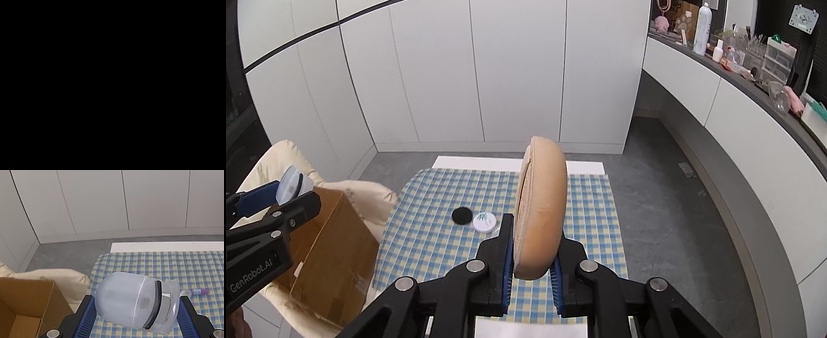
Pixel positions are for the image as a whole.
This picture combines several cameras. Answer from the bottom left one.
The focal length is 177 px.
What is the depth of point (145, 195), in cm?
124.8
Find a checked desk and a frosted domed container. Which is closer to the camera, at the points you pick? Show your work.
Checked desk: at (223, 267), depth ~ 61.8 cm
Frosted domed container: at (133, 303), depth ~ 10.9 cm
Compare the depths: 10.9 < 61.8
Answer: frosted domed container
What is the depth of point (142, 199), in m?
1.272
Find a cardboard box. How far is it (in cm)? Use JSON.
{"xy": [7, 313], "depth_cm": 51.2}
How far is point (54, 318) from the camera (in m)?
0.375
